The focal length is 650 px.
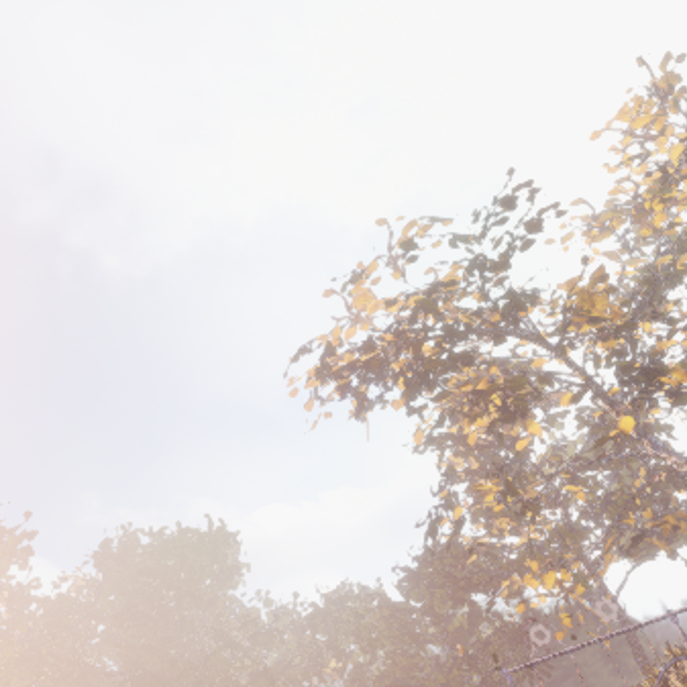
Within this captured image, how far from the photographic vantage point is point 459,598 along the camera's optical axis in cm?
6058

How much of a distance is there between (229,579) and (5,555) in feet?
86.7

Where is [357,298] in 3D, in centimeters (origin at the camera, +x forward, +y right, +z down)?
(3223, 49, -217)

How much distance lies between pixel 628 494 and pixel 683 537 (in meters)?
6.42

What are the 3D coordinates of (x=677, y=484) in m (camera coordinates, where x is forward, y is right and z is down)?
(56.55, 26.20, 11.30)

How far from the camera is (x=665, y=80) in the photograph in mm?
46399

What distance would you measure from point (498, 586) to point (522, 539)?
14.7ft

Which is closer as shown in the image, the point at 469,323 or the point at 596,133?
the point at 469,323

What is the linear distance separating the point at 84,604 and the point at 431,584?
42.5m

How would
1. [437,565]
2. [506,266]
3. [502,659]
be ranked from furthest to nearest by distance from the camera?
[437,565], [502,659], [506,266]

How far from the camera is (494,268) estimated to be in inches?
1170

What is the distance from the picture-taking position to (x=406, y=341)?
34.2 metres

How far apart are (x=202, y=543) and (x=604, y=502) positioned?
34498 millimetres

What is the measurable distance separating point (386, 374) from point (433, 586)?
32.5m

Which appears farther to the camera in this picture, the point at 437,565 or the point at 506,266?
the point at 437,565

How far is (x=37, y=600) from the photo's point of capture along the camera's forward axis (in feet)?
243

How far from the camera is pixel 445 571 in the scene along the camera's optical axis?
59.5 m

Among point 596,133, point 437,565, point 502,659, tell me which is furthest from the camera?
point 437,565

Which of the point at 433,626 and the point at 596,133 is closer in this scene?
the point at 596,133

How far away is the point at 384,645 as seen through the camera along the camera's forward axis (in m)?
60.8

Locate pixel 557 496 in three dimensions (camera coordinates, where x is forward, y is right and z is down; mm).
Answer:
(55956, 16873, 12444)

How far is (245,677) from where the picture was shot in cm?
5997

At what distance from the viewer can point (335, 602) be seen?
227ft
